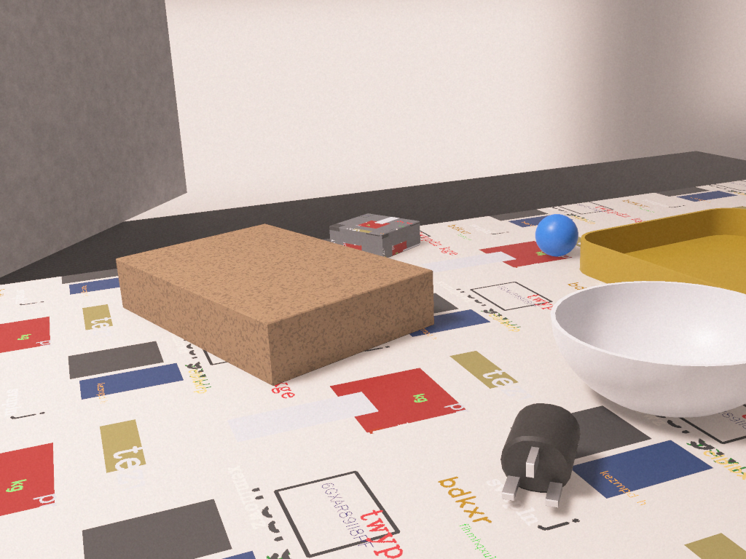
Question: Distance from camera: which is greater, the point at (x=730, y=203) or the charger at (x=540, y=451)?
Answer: the point at (x=730, y=203)

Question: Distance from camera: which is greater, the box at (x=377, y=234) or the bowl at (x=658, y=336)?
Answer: the box

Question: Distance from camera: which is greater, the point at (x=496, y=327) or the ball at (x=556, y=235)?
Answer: the ball at (x=556, y=235)

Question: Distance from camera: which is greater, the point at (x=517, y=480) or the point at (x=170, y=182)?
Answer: the point at (x=170, y=182)

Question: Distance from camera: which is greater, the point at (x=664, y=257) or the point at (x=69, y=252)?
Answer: the point at (x=69, y=252)

